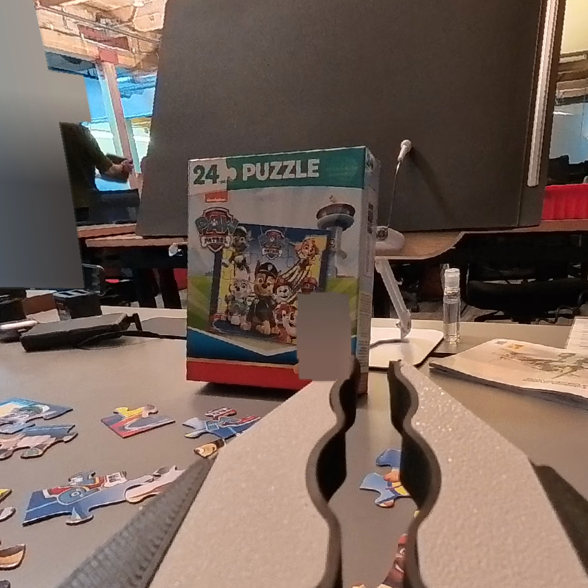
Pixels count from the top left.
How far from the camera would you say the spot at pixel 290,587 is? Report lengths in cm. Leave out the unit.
6.5
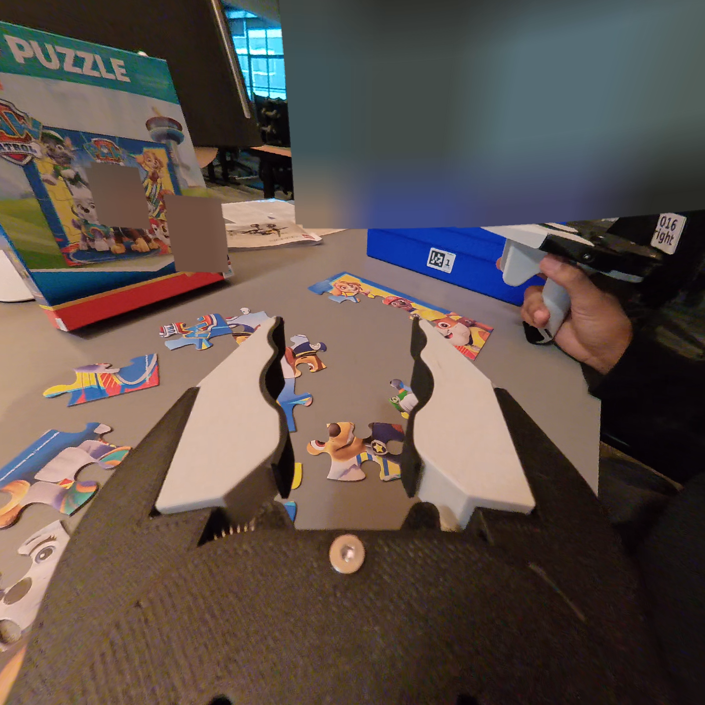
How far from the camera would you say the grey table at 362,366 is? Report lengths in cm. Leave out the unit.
28.6
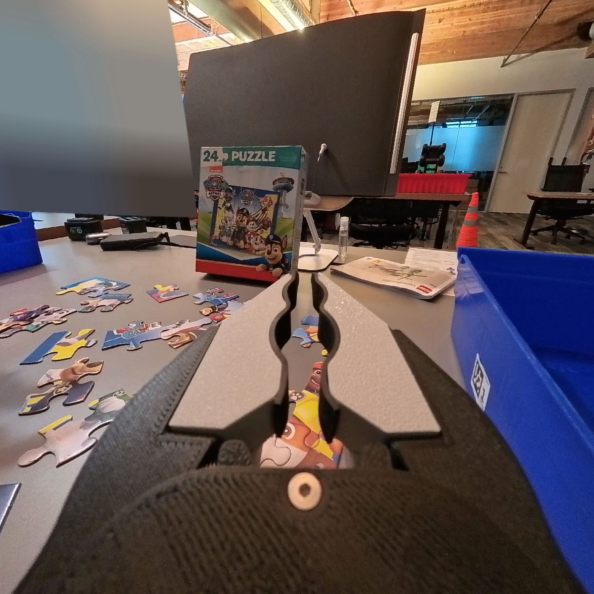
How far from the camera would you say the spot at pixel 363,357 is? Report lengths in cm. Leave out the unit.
8.2
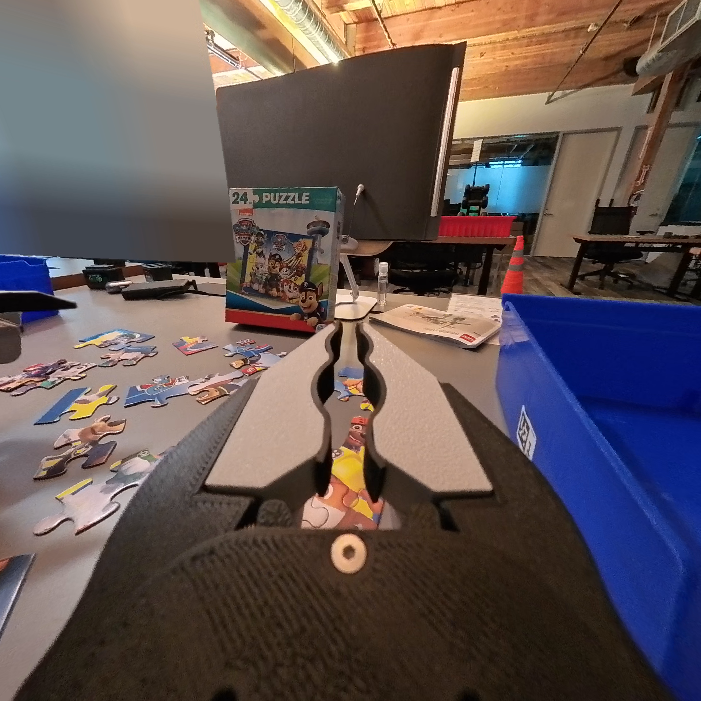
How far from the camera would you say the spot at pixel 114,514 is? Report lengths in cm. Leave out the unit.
19.0
